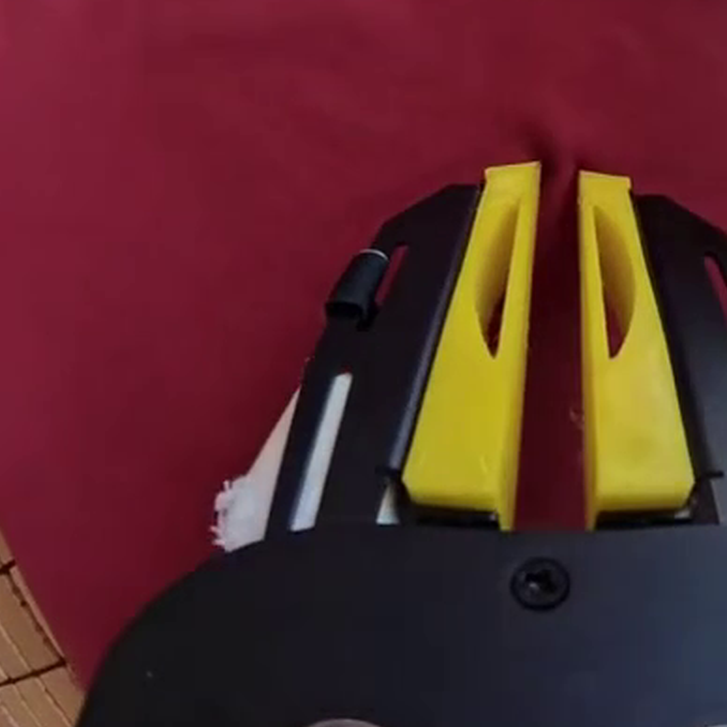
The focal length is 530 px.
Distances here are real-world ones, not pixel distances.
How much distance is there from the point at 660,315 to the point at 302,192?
11.6 centimetres

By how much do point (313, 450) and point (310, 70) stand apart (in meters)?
0.133

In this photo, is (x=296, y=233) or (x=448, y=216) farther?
(x=296, y=233)

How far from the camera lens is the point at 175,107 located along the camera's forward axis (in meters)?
0.171

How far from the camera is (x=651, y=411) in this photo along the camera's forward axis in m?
0.069

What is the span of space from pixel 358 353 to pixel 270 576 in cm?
3.7

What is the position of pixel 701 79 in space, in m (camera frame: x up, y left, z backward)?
(0.090, -0.109, -0.130)

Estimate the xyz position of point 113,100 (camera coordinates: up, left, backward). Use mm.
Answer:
(85, 100, -178)

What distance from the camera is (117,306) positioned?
0.174 meters

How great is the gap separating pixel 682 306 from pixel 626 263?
0.57 inches

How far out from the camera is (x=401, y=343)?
0.086 m

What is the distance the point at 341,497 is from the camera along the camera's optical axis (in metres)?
0.073

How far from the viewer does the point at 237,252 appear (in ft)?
0.542

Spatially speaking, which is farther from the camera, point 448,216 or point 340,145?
point 340,145

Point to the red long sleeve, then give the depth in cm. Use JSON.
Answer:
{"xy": [405, 40], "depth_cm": 15.6}

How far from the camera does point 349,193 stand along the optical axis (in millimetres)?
158

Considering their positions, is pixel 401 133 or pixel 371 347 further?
pixel 401 133

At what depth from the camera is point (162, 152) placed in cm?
17.1
